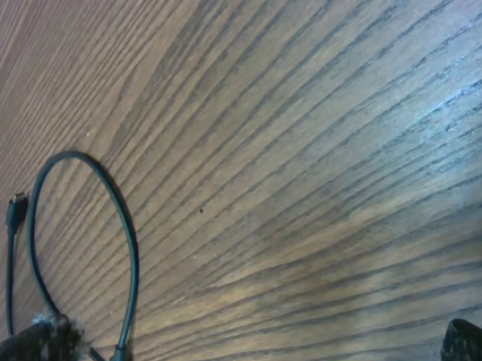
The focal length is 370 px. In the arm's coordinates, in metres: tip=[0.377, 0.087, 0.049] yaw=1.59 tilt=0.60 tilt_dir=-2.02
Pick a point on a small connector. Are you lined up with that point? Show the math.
Small connector: pixel (18, 202)
Spot straight below the gripper: (344, 268)
Offset right in the image ≈ -0.259 m
Offset up in the image ≈ 0.003 m
Image right, in the arm's axes = (cos(yaw), sin(yaw)) = (cos(1.59), sin(1.59)) = (-0.019, 1.000)
Image up, in the arm's axes = (-sin(yaw), cos(yaw)) = (-1.000, -0.019)
Move = offset right · image right + offset up · image up = -0.259 · (-0.019, 1.000) + 0.003 · (-1.000, -0.019) = (0.002, -0.259) m
Target = tip + move = (0.377, 0.087) + (0.002, -0.259) = (0.379, -0.172) m
Distance to move = √(0.002² + (-0.259)²) = 0.259 m
Lined up (within 0.02 m)? 0.259 ≥ 0.02, so no
